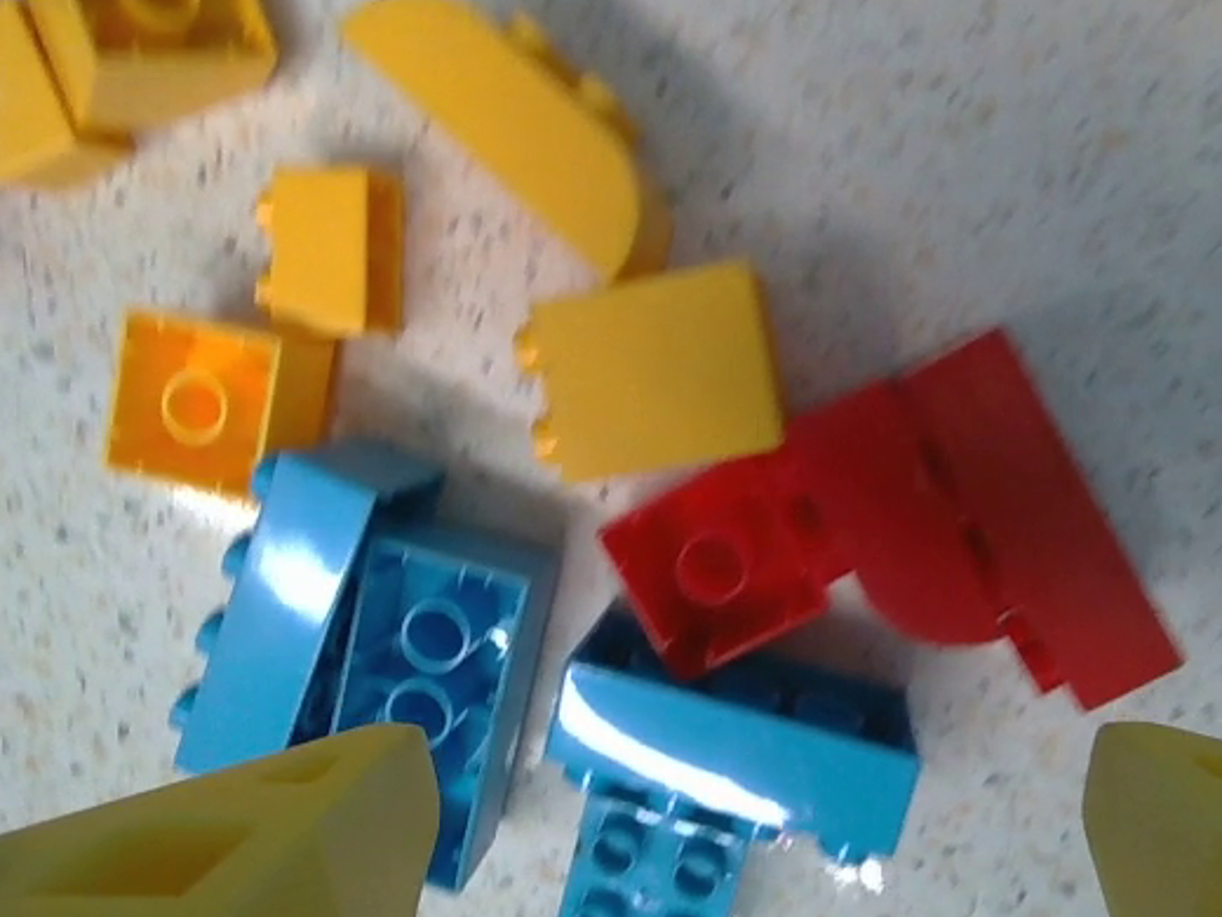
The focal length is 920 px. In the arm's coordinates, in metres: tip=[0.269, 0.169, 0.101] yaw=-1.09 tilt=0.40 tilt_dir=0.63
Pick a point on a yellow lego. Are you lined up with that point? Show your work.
Yellow lego: pixel (544, 123)
Where the gripper would land: (780, 595)
Gap right in the image ≈ -0.038 m
Gap up in the image ≈ 0.082 m
Image right, in the arm's axes = (cos(yaw), sin(yaw)) = (cos(-1.09), sin(-1.09)) = (0.462, -0.887)
Image up, in the arm's axes = (-sin(yaw), cos(yaw)) = (0.887, 0.462)
Move = gap right × image right + gap up × image up = -0.038 × (0.462, -0.887) + 0.082 × (0.887, 0.462) = (0.055, 0.072) m
New position = tip + move = (0.269, 0.169) + (0.055, 0.072) = (0.324, 0.241) m
Length of the move = √(0.055² + 0.072²) = 0.091 m
Lined up (within 0.02 m)? 0.091 ≥ 0.02, so no
